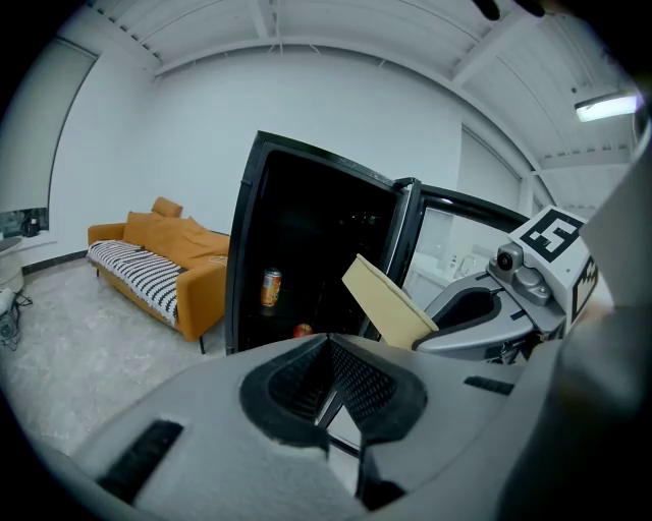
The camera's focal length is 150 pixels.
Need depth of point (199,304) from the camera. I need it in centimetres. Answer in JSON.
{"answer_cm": 65.7}

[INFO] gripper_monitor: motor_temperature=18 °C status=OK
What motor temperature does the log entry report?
The log entry reports a motor temperature of 18 °C.

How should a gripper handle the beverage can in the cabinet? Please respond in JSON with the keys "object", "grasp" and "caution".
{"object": "beverage can", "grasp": "Close the jaws around the sides of the can and keep it upright.", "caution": "Apply moderate force to avoid denting the can, and avoid striking the cabinet walls or door."}

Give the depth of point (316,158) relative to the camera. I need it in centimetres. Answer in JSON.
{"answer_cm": 26.7}

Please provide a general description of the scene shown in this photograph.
The photograph shows an indoor room with white walls, viewed through a wide-angle camera mounted close to a grey and black gripper. A dark cabinet with an open door stands at the centre, with an upholstered sofa to its left. A second gripper device bearing a black and white marker is visible on the right, next to a pale yellow block-like object.

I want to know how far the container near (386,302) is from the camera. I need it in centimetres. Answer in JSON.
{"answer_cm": 14.8}

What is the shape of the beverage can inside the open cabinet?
The can is cylindrical.

